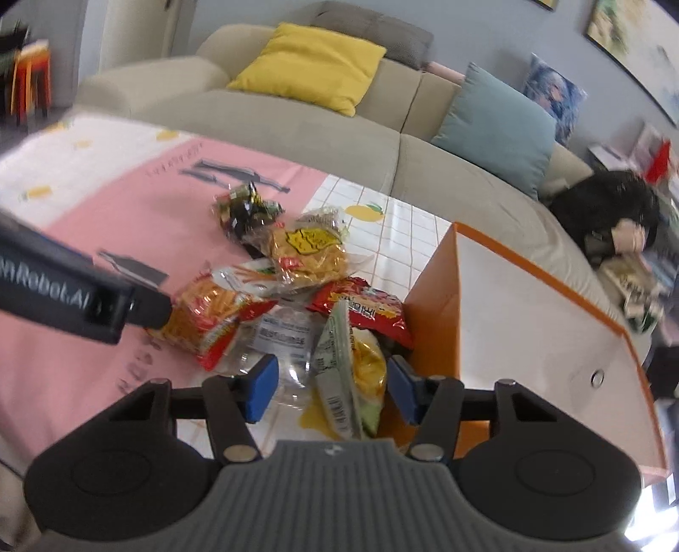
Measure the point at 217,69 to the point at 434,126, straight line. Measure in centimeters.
90.5 cm
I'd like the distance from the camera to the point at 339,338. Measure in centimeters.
20.8 cm
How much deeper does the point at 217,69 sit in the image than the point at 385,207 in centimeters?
48.3 cm
